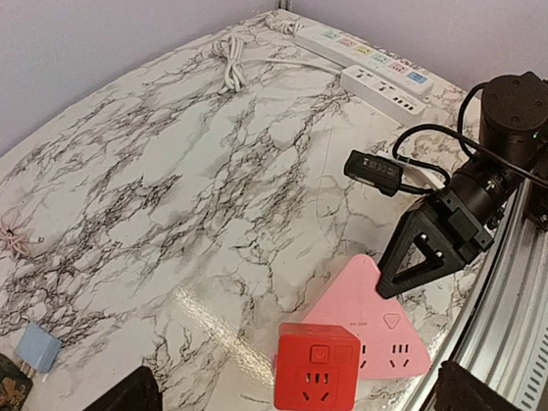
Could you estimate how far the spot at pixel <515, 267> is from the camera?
35.6cm
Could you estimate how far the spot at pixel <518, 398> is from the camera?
25.5cm
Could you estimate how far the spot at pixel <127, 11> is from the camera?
53.0cm
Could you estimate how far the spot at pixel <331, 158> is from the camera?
46.0cm
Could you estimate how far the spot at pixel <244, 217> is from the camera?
39.7cm
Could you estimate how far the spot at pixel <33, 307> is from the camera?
31.5cm
